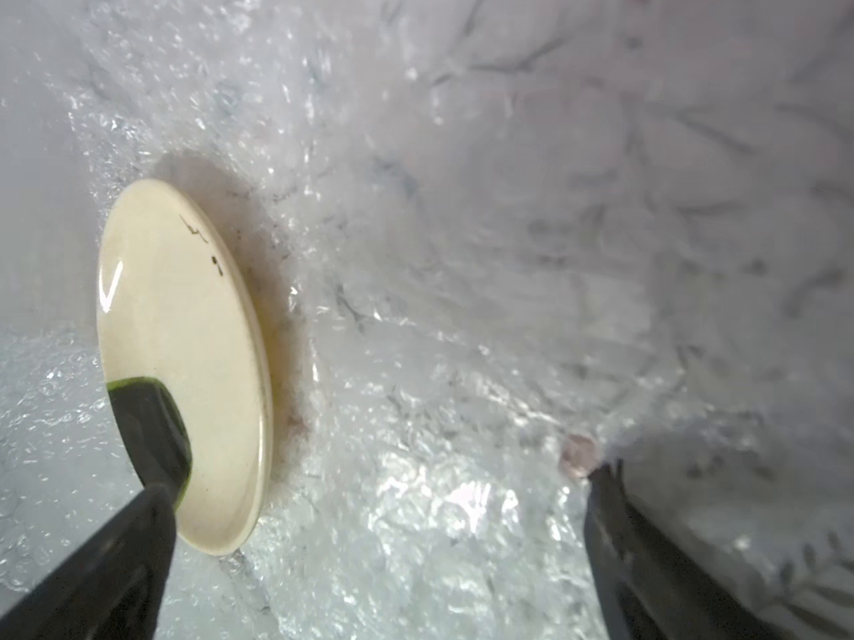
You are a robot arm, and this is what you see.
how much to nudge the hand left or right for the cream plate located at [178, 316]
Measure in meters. 0.10 m left
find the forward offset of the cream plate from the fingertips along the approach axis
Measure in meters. 0.12 m
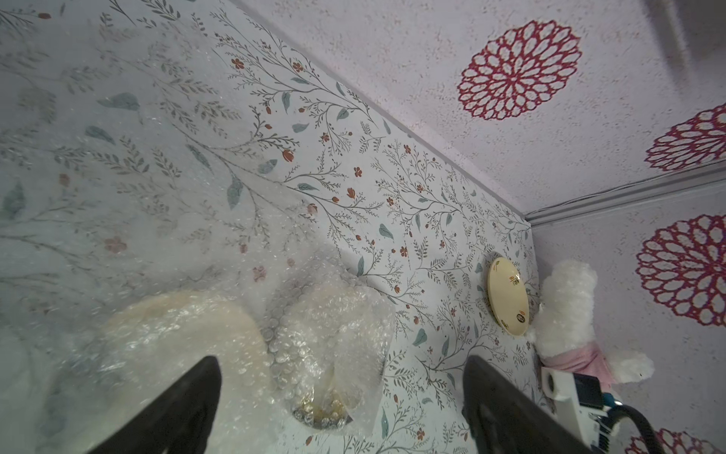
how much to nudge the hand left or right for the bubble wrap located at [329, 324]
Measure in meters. 0.02 m left
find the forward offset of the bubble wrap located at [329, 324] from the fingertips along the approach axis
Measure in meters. 0.16 m
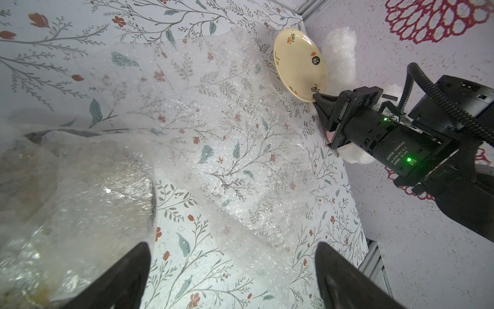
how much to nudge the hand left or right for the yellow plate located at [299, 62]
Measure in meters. 0.15 m right
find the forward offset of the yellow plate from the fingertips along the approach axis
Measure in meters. 0.37 m
